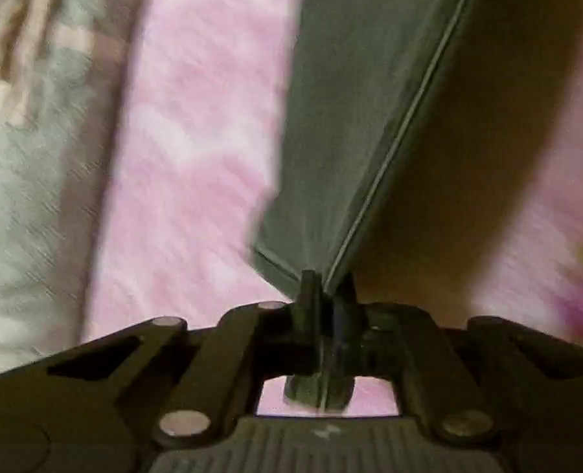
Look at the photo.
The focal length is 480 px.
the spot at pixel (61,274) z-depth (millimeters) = 417
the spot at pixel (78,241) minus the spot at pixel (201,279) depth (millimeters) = 123
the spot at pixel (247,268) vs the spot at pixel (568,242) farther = spot at pixel (247,268)
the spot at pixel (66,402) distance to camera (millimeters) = 67
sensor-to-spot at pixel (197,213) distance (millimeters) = 288
